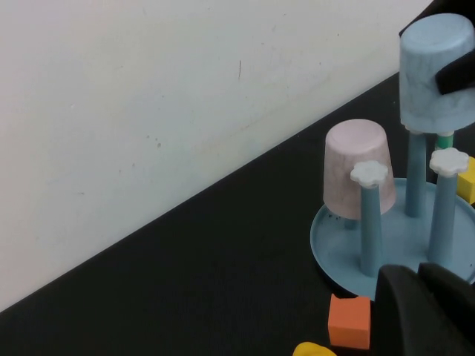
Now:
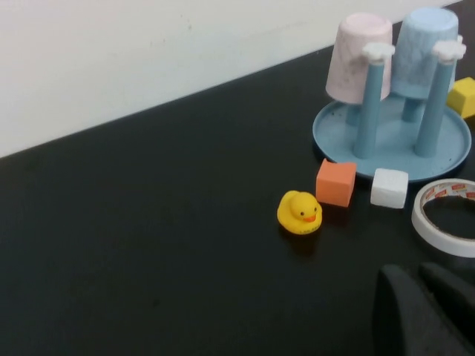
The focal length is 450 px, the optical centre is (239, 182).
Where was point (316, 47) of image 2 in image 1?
[297, 129]
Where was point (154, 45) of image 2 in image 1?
[126, 173]
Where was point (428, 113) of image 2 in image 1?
[437, 223]
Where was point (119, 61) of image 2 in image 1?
[90, 199]
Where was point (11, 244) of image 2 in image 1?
out of view
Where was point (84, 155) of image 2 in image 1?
[64, 315]
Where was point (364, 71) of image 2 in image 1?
[357, 192]
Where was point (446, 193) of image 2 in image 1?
out of view
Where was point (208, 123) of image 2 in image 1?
[197, 249]
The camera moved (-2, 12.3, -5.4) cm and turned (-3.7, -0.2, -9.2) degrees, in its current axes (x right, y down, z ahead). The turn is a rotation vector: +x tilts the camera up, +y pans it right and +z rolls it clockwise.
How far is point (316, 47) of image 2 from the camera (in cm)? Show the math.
Same point in image 1: (297, 129)
Lens distortion: small
Without the rotation = (297, 129) rotated by (3.7, 0.2, 9.2) degrees = (309, 110)
Shift in y = 110 - 47 = 63 px
Pixels from centre = 110 - 182 = -72 px
Depth = (focal length · move down - pixels from centre · move ahead) / shift = (450 · 12.3 - (-72) · (-5.4)) / 63 = (5535 - 388.8) / 63 = 5146.2 / 63 = 81.7 cm
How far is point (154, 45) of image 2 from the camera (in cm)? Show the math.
Same point in image 1: (126, 173)
Lens distortion: small
Without the rotation = (126, 173) rotated by (3.7, 0.2, 9.2) degrees = (132, 126)
Shift in y = 126 - 45 = 81 px
Pixels from centre = 126 - 182 = -56 px
Depth = (focal length · move down - pixels from centre · move ahead) / shift = (450 · 12.3 - (-56) · (-5.4)) / 81 = (5535 - 302.4) / 81 = 5232.6 / 81 = 64.6 cm
